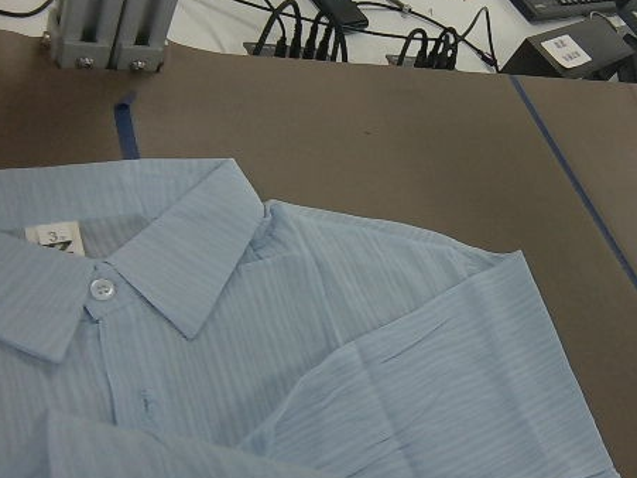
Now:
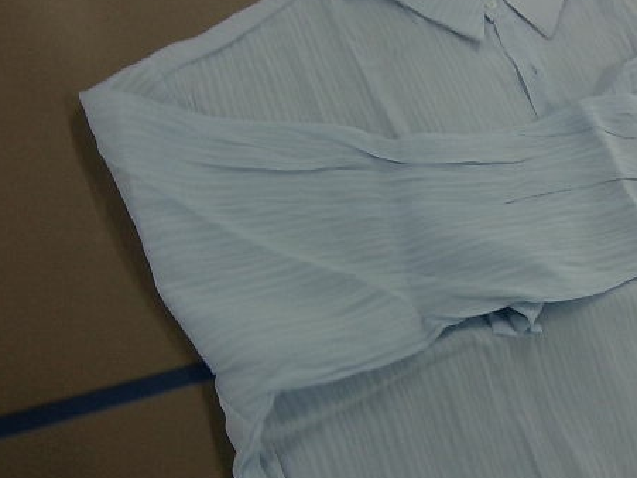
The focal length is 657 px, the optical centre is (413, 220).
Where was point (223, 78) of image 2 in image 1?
out of view
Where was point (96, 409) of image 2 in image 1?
out of view
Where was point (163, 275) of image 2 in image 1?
out of view
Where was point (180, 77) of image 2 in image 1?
out of view
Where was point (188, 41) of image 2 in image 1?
out of view
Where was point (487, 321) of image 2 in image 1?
out of view
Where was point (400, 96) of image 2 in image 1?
out of view
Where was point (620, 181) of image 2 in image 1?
out of view
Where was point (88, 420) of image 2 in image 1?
out of view
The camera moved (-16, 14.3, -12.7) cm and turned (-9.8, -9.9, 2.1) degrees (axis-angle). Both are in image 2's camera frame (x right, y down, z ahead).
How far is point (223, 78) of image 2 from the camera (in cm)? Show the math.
In image 1: out of view, so can't triangulate
Depth by eye ≈ 39.3 cm
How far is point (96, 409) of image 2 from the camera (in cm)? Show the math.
In image 1: out of view, so can't triangulate
Depth by eye ≈ 29.2 cm
